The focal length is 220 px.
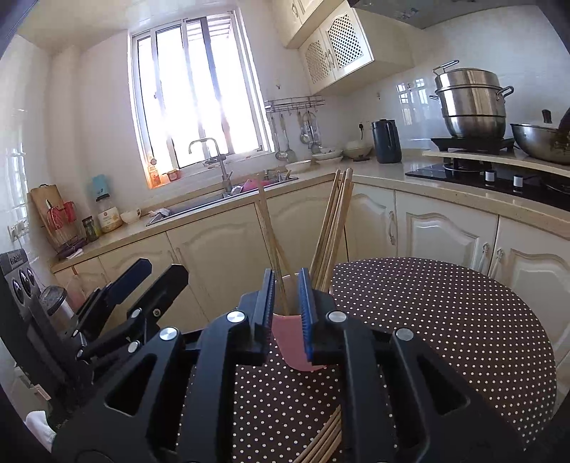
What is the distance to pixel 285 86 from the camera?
140.8 cm

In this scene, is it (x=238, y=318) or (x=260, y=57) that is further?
(x=260, y=57)

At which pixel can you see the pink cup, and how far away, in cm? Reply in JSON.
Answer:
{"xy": [292, 342], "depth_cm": 21.3}

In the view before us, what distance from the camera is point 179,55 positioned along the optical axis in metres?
1.188

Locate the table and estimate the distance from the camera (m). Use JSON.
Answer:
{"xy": [445, 320], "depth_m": 0.230}

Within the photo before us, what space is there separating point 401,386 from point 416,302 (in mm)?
312

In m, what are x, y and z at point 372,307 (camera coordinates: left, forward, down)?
(-0.138, 0.310, 0.140)

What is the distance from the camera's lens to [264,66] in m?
1.328

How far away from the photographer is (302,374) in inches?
8.95

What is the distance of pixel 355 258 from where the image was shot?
113.1 cm

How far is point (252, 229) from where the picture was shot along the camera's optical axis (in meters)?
0.992

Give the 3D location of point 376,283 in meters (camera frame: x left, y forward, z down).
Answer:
(-0.164, 0.363, 0.116)

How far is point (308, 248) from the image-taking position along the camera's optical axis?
43.60 inches

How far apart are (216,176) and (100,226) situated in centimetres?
89.5

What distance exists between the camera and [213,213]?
0.920 m

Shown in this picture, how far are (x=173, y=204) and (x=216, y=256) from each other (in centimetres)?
63.2

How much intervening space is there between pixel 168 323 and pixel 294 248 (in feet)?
2.611

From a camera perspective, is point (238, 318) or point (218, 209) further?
point (218, 209)

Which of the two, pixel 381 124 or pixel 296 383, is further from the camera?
pixel 381 124
